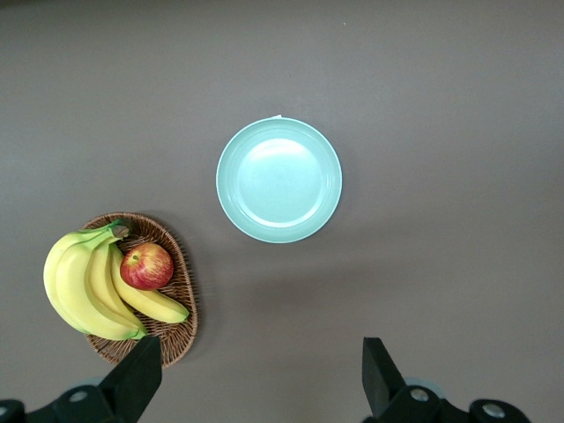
**Question:** Lit by the same flash from equal distance, which of the red-yellow apple or the plate seen at (x=278, y=178) would block more of the light?
**Answer:** the plate

**Question:** Is it a mistake to think the red-yellow apple is smaller in real life than the plate seen at (x=278, y=178)?
**Answer:** no

**Question:** Would shoving the red-yellow apple rightward bring it closer to the middle of the picture?
**Answer:** yes

**Question:** If the red-yellow apple were pushed a little toward the left edge of the frame, would it get farther from the centre?
**Answer:** yes

